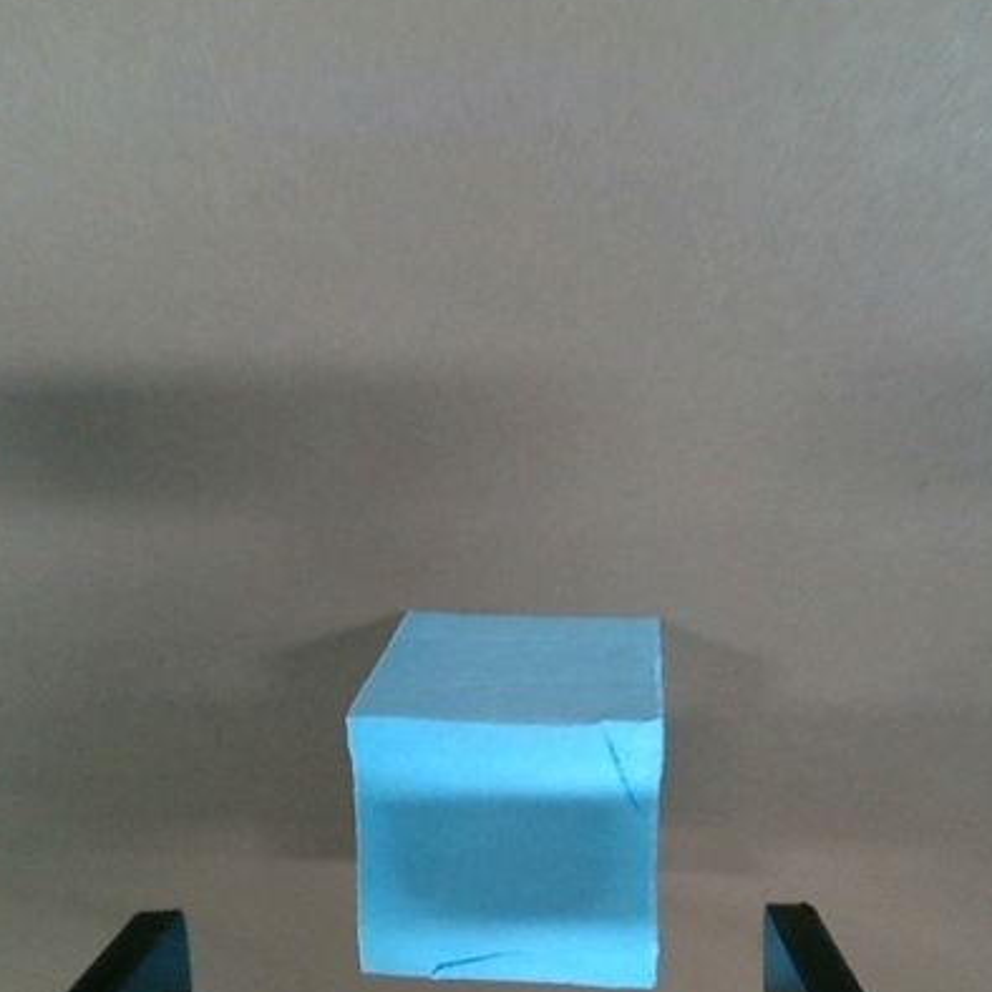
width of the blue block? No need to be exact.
The blue block: about 0.06 m.

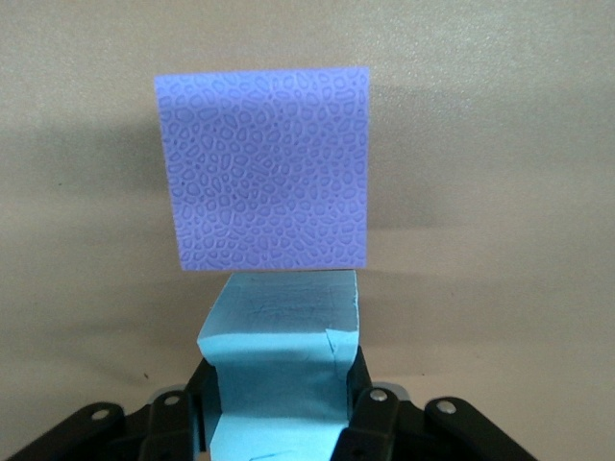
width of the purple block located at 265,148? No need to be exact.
The purple block located at 265,148: about 0.06 m.

